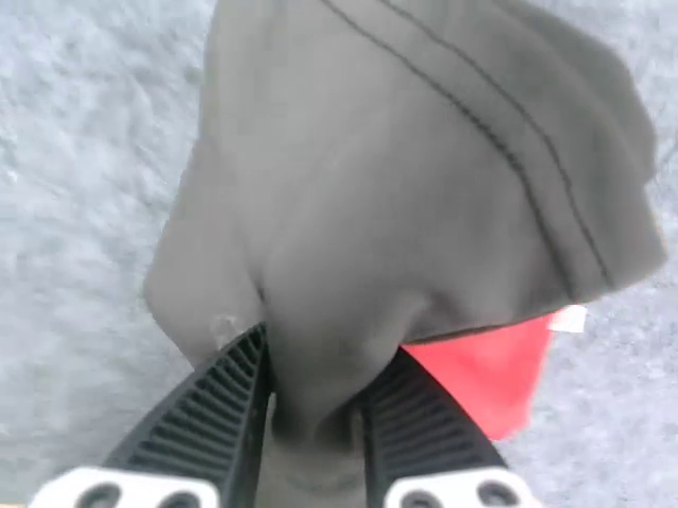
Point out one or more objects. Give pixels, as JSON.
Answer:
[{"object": "red shirt", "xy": [493, 375]}, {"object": "olive shirt", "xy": [403, 180]}]

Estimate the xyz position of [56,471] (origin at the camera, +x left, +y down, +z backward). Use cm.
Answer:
(15.3, 12.2, -26.5)

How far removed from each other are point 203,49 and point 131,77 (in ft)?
0.12

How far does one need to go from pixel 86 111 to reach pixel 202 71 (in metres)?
0.06

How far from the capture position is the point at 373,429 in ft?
0.30

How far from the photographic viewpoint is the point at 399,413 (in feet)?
0.31

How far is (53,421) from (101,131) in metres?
0.16

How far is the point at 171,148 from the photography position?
0.25 m

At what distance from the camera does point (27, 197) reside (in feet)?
0.78

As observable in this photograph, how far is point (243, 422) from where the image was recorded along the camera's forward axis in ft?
0.30

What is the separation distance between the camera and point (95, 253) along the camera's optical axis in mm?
249

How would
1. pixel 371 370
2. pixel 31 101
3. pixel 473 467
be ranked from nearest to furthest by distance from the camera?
1. pixel 473 467
2. pixel 371 370
3. pixel 31 101

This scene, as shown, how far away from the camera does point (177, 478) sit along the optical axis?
7.6 cm

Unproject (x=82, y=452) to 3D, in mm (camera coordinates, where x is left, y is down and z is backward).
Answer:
(139, 112, -266)

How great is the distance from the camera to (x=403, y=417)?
0.09 meters

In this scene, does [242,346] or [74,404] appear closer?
[242,346]

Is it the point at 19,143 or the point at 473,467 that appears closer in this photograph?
the point at 473,467

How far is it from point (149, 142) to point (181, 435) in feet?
0.63
